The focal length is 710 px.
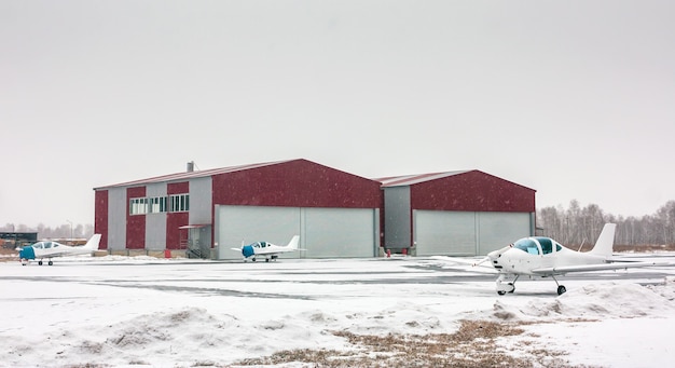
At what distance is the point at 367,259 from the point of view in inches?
2479

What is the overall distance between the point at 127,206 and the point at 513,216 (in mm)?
41266

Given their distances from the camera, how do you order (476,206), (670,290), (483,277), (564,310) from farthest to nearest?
1. (476,206)
2. (483,277)
3. (670,290)
4. (564,310)

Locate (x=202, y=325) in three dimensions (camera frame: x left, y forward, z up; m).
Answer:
(2.32, 12.16, -2.42)

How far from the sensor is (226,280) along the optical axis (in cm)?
2988

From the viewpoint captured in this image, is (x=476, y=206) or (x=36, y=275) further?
(x=476, y=206)

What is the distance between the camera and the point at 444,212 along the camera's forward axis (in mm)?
73812

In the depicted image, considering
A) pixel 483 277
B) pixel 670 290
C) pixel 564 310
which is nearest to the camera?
pixel 564 310

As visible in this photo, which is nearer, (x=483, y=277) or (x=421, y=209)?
(x=483, y=277)

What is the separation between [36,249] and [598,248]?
1516 inches

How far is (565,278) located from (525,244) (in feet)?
27.6

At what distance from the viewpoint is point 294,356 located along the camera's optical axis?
10.8m

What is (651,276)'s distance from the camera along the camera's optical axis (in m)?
31.9

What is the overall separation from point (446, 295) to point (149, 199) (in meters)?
53.0

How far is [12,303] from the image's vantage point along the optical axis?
18750 mm

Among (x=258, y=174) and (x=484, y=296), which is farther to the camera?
(x=258, y=174)

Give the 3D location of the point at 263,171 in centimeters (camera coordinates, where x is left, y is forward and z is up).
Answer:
(662, 6366, 116)

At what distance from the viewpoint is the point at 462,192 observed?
74875 millimetres

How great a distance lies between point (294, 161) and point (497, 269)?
1752 inches

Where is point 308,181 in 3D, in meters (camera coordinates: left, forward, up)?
(2.67, 66.38, 0.20)

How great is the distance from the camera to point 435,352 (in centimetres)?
1107

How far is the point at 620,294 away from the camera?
1709 centimetres

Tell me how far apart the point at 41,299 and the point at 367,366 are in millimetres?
13426
